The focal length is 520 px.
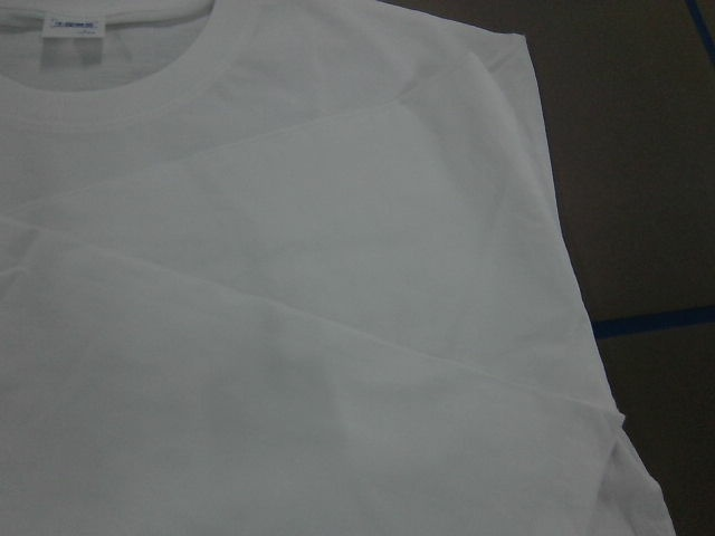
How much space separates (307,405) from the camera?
249 millimetres

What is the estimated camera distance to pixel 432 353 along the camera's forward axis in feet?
0.88

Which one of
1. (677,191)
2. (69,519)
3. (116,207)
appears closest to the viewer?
(69,519)

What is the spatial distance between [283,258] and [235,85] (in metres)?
0.11

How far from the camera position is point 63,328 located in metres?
0.24

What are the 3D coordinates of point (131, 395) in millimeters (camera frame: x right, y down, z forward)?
(-104, 57, 237)

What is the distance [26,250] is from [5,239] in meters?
0.01

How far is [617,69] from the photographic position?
36.6 centimetres

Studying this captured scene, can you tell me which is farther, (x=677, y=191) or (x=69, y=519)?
(x=677, y=191)

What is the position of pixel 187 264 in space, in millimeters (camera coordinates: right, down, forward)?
(-86, -4, 263)

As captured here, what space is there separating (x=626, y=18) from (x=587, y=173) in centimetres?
14.7

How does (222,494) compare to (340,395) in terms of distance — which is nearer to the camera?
(222,494)

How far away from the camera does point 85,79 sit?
28.5cm

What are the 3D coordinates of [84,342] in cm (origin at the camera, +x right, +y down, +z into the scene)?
(-12.7, 3.3, 24.2)

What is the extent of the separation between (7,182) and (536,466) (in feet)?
0.99

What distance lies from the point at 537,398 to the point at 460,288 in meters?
0.07

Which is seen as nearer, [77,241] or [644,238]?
[77,241]

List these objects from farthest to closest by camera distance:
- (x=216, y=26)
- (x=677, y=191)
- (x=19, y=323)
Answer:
(x=677, y=191) → (x=216, y=26) → (x=19, y=323)

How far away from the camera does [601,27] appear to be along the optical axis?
37.6 centimetres

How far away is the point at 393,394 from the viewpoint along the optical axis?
0.845ft

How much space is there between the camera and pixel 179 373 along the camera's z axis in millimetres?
244

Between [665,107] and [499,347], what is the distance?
0.745ft

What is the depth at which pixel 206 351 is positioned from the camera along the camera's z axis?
0.820 ft
